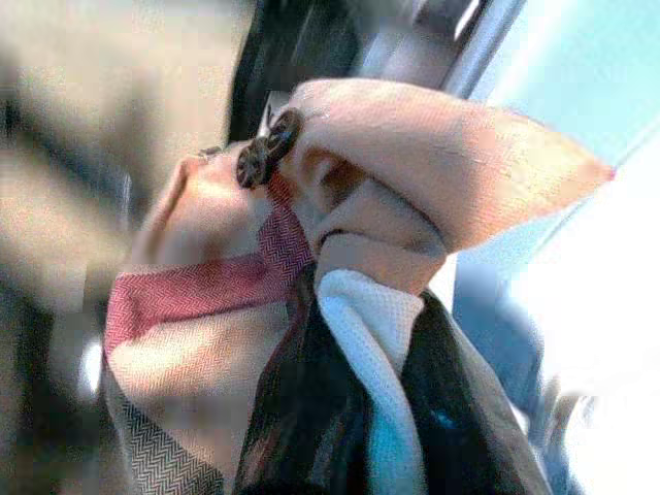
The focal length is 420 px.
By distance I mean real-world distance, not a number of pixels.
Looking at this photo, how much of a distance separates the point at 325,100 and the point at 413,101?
21 mm

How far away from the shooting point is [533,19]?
0.296m

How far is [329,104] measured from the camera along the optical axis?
8.1 centimetres

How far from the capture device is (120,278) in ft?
0.366

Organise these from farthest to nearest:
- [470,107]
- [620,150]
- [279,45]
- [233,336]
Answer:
[279,45] > [620,150] > [233,336] > [470,107]

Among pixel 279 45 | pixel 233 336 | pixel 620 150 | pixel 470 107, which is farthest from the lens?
pixel 279 45

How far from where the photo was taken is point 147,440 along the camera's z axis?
0.306 ft

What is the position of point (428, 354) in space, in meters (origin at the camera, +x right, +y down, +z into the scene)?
(0.014, 0.016, 0.059)

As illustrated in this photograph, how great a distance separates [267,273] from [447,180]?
0.062 metres

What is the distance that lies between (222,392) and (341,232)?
4.8 cm

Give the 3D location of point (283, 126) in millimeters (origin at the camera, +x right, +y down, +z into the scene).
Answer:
(-11, -26, 94)

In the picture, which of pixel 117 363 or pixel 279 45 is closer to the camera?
pixel 117 363

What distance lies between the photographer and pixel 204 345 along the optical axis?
99 mm

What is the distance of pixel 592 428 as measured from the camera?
10.42 inches

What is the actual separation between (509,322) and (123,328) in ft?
0.862

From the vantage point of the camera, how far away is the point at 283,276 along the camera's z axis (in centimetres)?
10.7

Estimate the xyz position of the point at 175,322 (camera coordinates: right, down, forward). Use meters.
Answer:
(-0.039, 0.021, 0.106)

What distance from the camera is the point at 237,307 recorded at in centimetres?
10.6

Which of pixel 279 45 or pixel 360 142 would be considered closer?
pixel 360 142

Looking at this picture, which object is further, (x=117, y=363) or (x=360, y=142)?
(x=117, y=363)

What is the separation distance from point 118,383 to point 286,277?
0.047m

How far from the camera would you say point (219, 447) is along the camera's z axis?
0.295 feet
